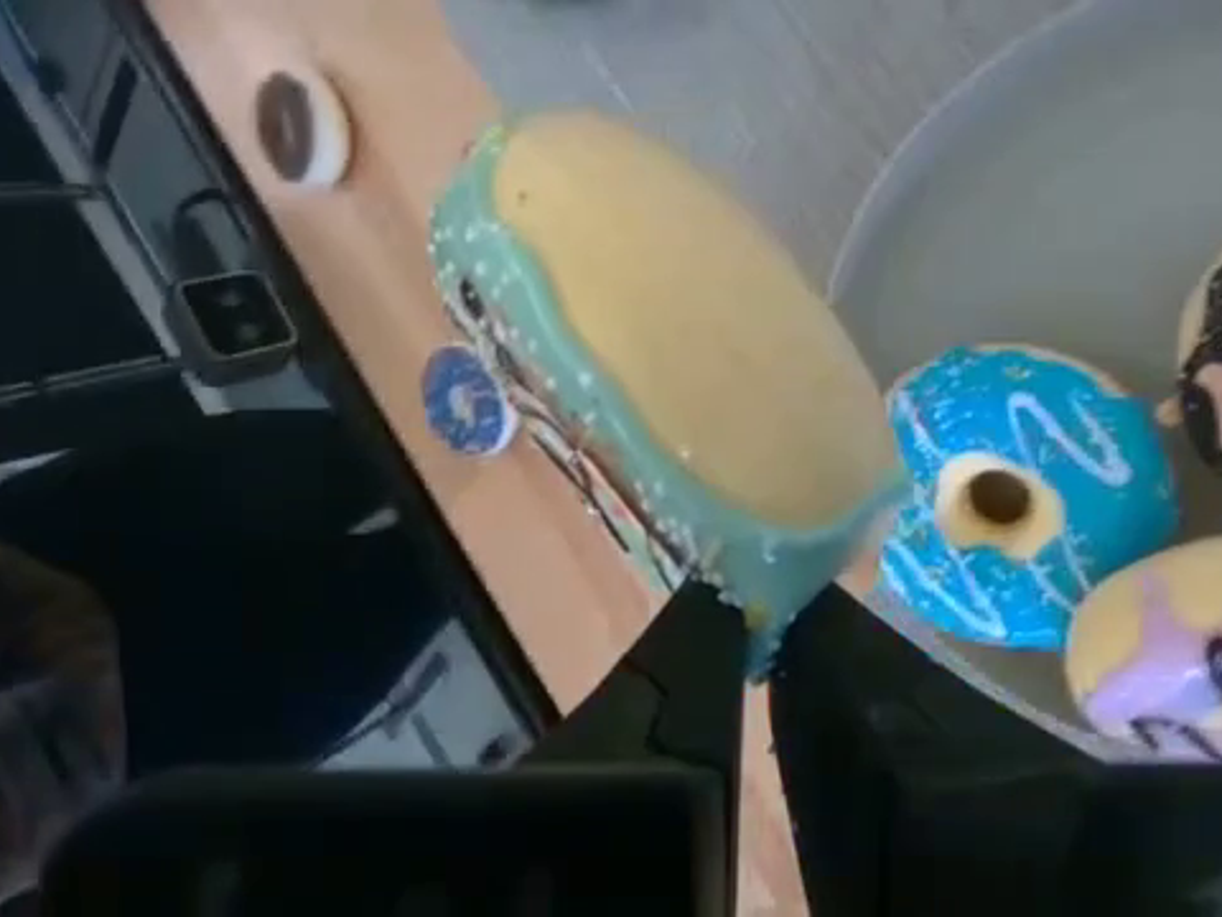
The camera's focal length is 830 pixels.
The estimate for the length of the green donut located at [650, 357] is 6.5 cm.
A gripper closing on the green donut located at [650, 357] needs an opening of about 3.4 cm.
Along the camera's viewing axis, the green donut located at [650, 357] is 9.0 cm out.
